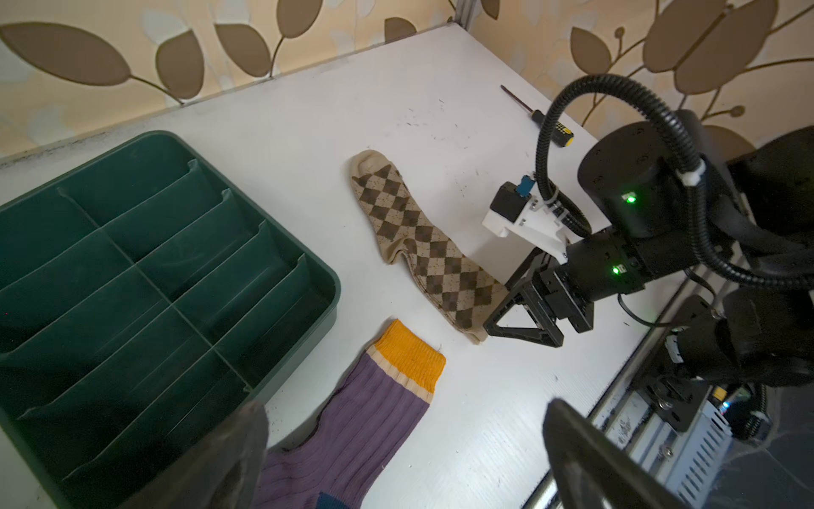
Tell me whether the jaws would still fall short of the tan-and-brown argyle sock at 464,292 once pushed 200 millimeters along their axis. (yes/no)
Yes
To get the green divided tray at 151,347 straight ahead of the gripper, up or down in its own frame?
Down
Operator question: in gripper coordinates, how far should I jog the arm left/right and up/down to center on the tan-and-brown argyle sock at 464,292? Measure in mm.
Right 82 millimeters, down 126 millimeters
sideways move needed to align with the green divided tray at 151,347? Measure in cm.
Left 25.1 centimeters
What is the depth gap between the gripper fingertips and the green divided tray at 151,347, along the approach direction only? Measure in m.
0.155 meters
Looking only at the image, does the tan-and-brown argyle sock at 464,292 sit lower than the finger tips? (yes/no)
No
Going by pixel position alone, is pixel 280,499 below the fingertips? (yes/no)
Yes
